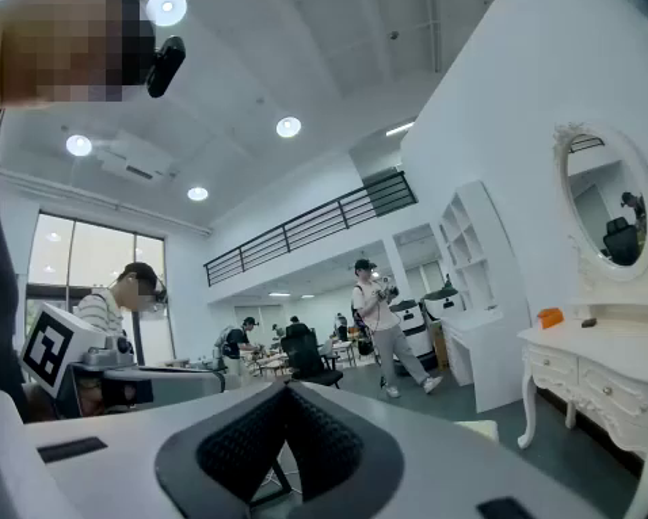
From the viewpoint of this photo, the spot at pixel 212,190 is 4.84 m away.
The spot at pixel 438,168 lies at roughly 2.47 m from the camera.
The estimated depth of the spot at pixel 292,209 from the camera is 5.05 m.
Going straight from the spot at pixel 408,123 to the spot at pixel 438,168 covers 2.81 m.
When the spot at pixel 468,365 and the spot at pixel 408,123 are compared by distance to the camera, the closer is the spot at pixel 468,365.
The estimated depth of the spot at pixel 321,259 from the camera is 4.51 m.
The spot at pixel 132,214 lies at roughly 3.82 m from the camera.
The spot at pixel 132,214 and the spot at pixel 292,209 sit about 4.21 m from each other.
